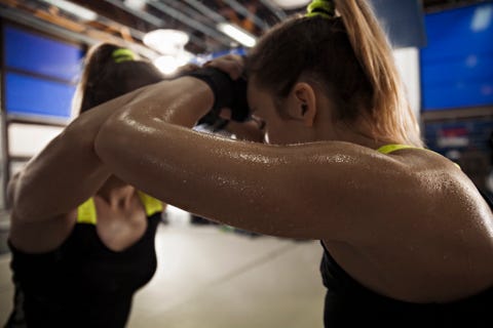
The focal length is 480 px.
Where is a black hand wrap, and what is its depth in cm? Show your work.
Location: (224, 91)
Edges: (199, 68), (249, 115)
Size in pixels = sqrt((249 - 199)^2 + (115 - 68)^2) = 69 px
True size: about 10.0 cm
Depth = focal length * true size / size in pixels = 480 * 10.0 / 69 = 69.6 cm
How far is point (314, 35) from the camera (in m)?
0.64
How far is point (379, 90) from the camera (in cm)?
61.5
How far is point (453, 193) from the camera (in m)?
0.47
